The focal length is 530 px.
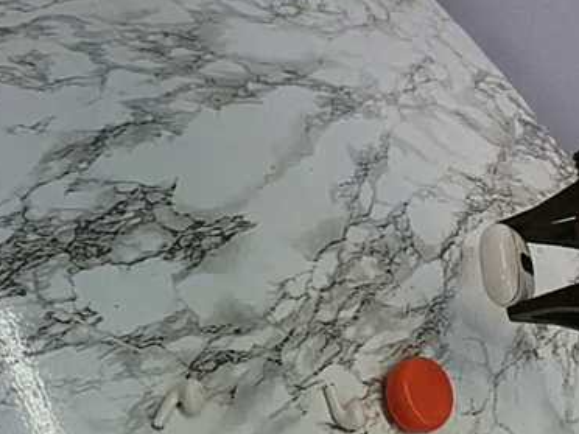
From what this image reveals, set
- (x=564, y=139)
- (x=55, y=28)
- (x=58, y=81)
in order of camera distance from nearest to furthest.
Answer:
(x=58, y=81)
(x=55, y=28)
(x=564, y=139)

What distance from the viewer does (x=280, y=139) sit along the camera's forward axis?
1.308 ft

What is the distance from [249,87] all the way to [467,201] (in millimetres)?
227

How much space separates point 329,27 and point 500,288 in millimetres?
353

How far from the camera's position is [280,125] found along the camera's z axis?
0.409 metres

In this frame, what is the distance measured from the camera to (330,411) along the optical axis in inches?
11.38

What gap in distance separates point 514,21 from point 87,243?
2.440 ft

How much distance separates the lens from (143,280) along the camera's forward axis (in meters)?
0.279

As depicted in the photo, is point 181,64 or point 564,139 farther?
point 564,139

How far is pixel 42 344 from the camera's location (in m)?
0.232

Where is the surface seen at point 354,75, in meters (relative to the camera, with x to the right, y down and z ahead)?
(0.065, -0.139, 0.505)

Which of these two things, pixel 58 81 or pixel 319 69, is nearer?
pixel 58 81

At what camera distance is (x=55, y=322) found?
0.792 feet

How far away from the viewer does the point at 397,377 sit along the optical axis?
0.307 metres

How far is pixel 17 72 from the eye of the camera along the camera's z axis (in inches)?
12.38

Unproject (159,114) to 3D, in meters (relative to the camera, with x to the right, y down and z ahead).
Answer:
(-0.090, -0.072, 0.354)

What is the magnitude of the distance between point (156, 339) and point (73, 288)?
5.1 cm

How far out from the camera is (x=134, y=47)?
38.2cm

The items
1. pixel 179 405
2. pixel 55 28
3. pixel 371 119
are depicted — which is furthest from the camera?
pixel 371 119

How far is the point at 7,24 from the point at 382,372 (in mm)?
363

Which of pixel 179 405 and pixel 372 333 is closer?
pixel 179 405

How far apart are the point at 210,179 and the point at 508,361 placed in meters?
0.271

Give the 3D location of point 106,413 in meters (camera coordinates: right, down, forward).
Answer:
(-0.086, 0.095, 0.230)
